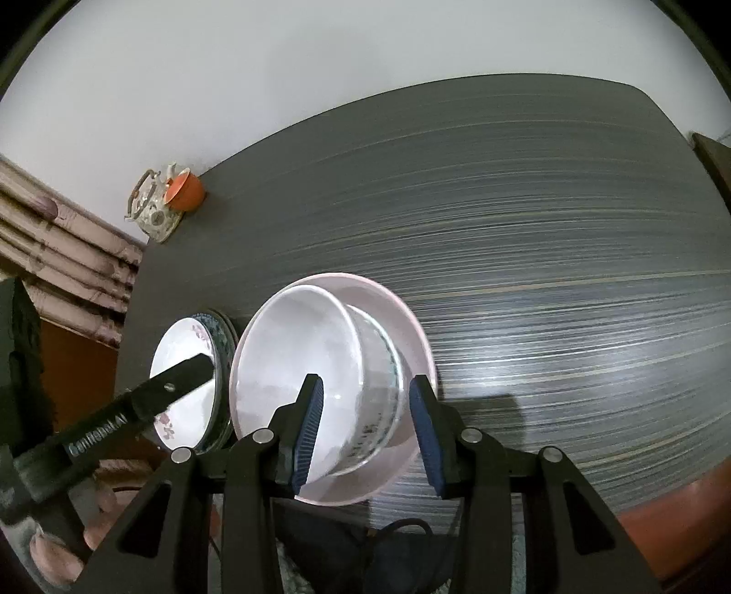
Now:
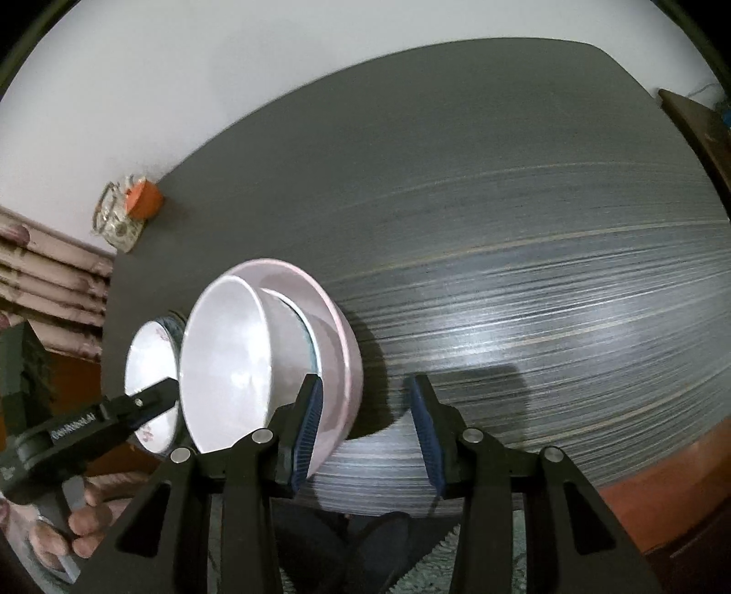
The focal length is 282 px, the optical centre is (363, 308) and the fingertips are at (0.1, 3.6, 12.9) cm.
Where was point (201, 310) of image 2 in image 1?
[262, 314]
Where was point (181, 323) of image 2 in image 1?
[222, 323]
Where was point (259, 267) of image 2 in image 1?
[334, 279]
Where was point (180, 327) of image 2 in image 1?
[221, 327]
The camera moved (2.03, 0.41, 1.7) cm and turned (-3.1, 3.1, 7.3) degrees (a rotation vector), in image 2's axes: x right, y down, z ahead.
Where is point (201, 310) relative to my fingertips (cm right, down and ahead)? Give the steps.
Same point in image 1: (262, 314)
Lens distortion: too large to triangulate
Estimated depth ≈ 15.7 cm
Right of the camera ≈ -10.3 cm
Down from the camera ≈ 0.1 cm
Offset = (right, down, depth) − fingertips = (-10.3, 0.1, 15.7) − (0.1, 3.6, 12.9) = (-10.4, -3.5, 2.8) cm
Between the fingers? no
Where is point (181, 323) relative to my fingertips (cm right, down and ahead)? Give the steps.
Same point in image 1: (222, 323)
Lens distortion: too large to triangulate
Estimated depth ≈ 27.9 cm
Right of the camera ≈ -21.3 cm
Down from the camera ≈ 1.7 cm
Offset = (right, down, depth) − fingertips = (-21.3, 1.7, 27.9) − (0.1, 3.6, 12.9) = (-21.4, -1.9, 15.0) cm
Between the fingers? no
